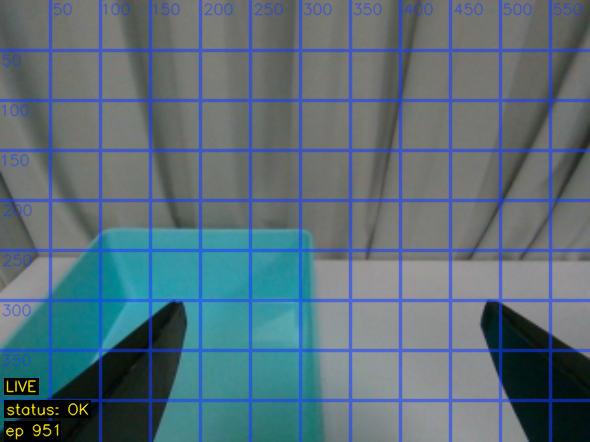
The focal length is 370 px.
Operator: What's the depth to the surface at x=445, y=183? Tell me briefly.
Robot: It's roughly 0.469 m from the lens.
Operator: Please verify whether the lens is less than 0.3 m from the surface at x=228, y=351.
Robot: No.
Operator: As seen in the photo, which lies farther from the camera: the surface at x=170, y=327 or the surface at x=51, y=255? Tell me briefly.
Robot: The surface at x=51, y=255 is deeper.
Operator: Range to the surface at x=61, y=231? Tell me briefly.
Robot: Its depth is about 0.524 m.
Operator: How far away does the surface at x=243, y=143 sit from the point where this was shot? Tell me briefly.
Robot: That's 0.441 m.
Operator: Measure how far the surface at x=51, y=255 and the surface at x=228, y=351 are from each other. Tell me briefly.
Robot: The distance is about 0.346 m.
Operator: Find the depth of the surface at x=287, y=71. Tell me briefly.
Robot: 0.401 m.
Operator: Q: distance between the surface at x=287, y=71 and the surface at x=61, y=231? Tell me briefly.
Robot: My estimate is 0.392 m.
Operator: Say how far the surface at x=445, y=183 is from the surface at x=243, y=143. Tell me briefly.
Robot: Somewhere around 0.259 m.
